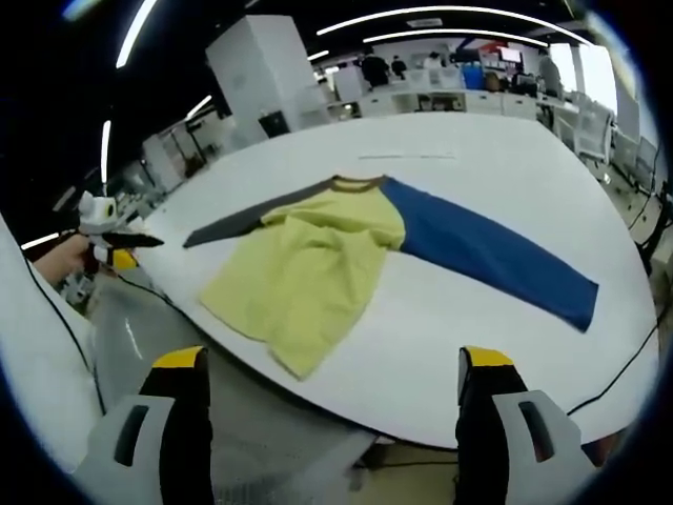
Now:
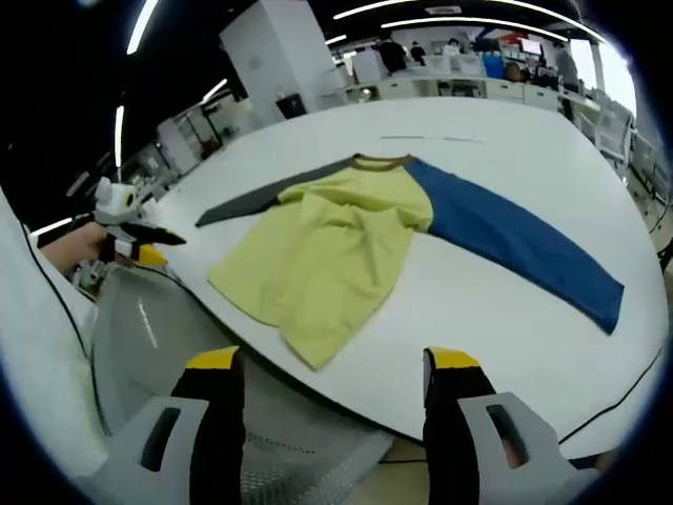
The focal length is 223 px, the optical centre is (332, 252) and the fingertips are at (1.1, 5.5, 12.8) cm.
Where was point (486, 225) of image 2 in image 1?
[458, 241]
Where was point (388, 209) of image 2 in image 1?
[363, 230]
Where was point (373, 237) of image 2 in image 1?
[350, 256]
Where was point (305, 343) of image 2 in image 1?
[291, 356]
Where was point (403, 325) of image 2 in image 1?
[381, 336]
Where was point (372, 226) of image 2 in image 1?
[349, 246]
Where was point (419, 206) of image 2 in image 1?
[392, 226]
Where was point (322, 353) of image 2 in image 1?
[307, 364]
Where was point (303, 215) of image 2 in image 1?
[285, 237]
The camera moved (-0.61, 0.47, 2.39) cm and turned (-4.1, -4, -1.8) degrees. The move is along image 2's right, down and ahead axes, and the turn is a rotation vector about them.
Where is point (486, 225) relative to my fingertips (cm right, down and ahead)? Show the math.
Same point in image 1: (458, 241)
Lens distortion: too large to triangulate
Estimated depth ≈ 23.5 cm
Right of the camera ≈ 19.6 cm
Down from the camera ≈ -3.5 cm
Offset = (right, down, depth) - fingertips = (19.6, -3.5, 23.5) - (1.1, 5.5, 12.8) = (18.5, -9.0, 10.7) cm
Would the fingertips close on that exact spot? no
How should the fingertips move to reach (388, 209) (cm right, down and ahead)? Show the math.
Same point in image 1: (363, 230)
Lens distortion: small
With the camera's turn undone = (363, 230) rotated by (4.1, 4, 1.8) degrees = (380, 215)
Disparity in x = 380 - 388 = -8 px, too small to triangulate
Estimated depth ≈ 28.5 cm
Right of the camera ≈ 7.4 cm
Down from the camera ≈ -5.7 cm
Offset = (right, down, depth) - fingertips = (7.4, -5.7, 28.5) - (1.1, 5.5, 12.8) = (6.3, -11.2, 15.7) cm
Would the fingertips close on that exact spot? no
